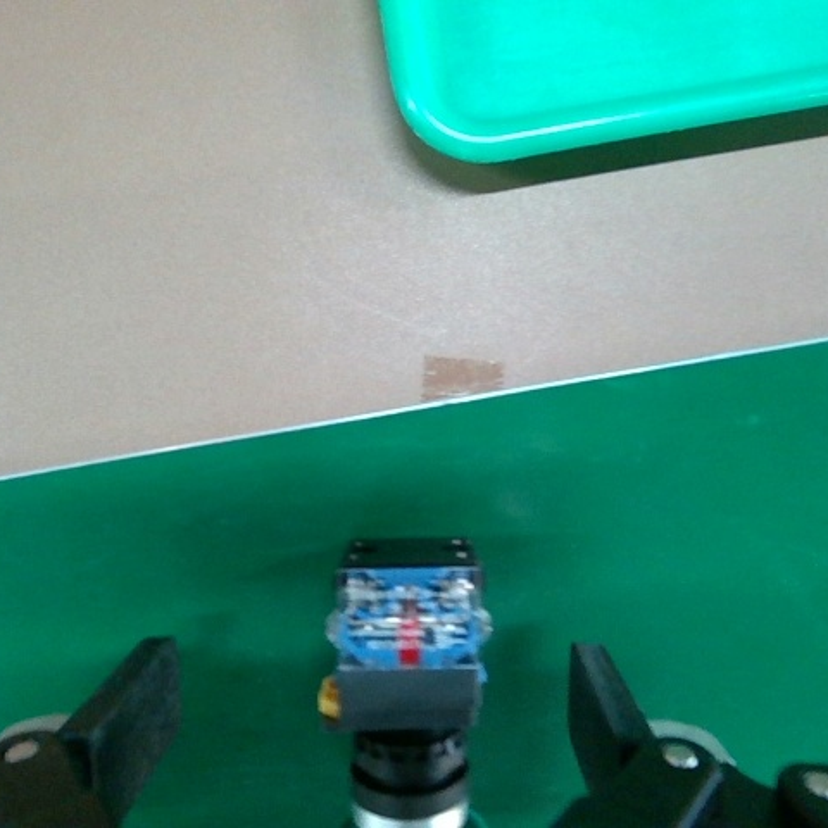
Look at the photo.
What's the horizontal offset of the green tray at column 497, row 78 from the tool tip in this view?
Probably 38 millimeters right.
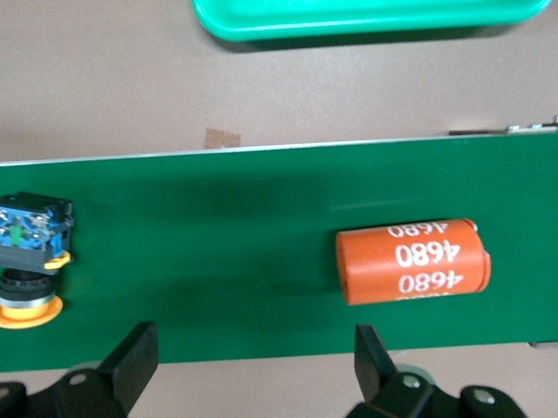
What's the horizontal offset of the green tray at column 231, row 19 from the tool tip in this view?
Probably 24 millimeters left.
